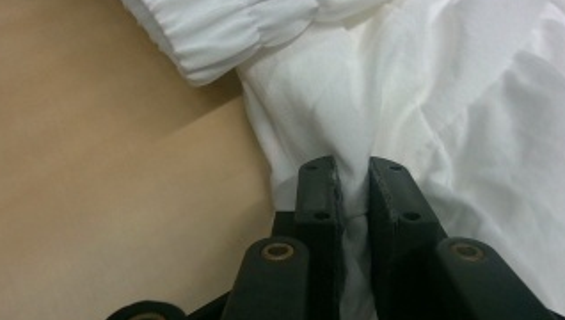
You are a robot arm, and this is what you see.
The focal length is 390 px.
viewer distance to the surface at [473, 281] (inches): 2
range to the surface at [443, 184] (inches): 5
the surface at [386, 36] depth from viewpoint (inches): 5
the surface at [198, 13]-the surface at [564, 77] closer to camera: surface at [198, 13]
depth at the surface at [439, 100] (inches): 5
